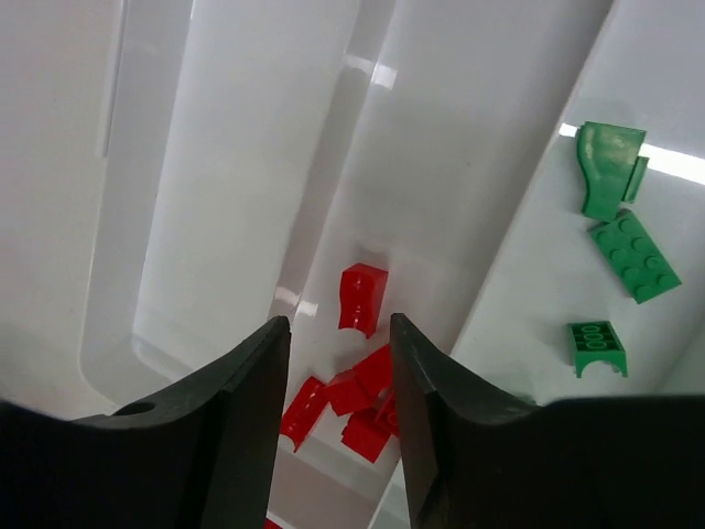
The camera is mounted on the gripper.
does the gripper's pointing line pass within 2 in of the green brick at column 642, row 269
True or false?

false

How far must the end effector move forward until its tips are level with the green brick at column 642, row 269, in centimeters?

1.9 cm

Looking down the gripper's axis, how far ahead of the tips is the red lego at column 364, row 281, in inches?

1.5 in

